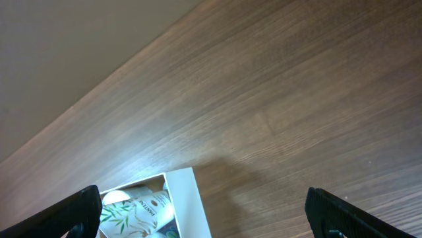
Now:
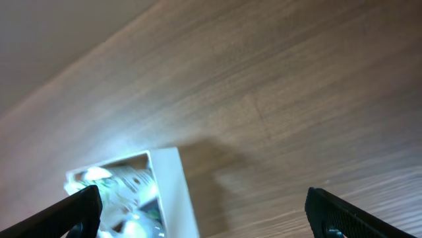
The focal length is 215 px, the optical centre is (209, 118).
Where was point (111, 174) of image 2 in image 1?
[129, 196]
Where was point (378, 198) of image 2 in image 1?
[402, 214]
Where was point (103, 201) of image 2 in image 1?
[123, 225]
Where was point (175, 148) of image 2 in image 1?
[190, 168]
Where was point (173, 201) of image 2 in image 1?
[190, 221]
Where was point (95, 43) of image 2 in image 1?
[111, 70]
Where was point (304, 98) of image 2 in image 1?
[315, 114]
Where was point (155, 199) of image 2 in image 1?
[173, 221]
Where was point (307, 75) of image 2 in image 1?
[316, 90]
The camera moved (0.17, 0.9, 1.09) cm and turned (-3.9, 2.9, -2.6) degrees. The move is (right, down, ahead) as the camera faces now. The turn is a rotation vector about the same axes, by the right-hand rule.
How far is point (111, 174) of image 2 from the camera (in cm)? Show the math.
Same point in image 1: (129, 196)
Lens distortion: small
Corrected for the turn = (129, 196) rotated by (3.9, -2.9, 2.6) degrees = (115, 177)
Disparity in x = 115 − 111 = 4 px, too small to triangulate
Depth by eye ≈ 40.1 cm
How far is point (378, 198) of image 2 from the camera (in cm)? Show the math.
Same point in image 1: (402, 214)
Lens distortion: small
Corrected for the turn = (402, 214) rotated by (3.9, -2.9, 2.6) degrees = (374, 201)
Disparity in x = 374 − 378 = -4 px, too small to triangulate
Depth by eye ≈ 32.9 cm
